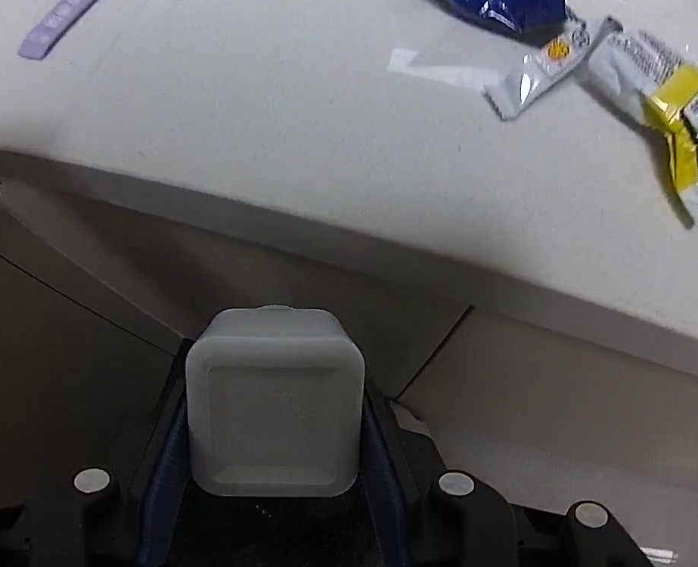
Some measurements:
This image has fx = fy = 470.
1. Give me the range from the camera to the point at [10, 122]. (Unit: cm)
18.4cm
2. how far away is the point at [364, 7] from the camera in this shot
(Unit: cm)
19.4cm
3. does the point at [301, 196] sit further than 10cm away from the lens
Yes
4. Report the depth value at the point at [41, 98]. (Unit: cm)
18.7cm
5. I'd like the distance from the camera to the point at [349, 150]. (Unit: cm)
16.6cm
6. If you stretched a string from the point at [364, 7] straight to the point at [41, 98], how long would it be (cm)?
16.9cm
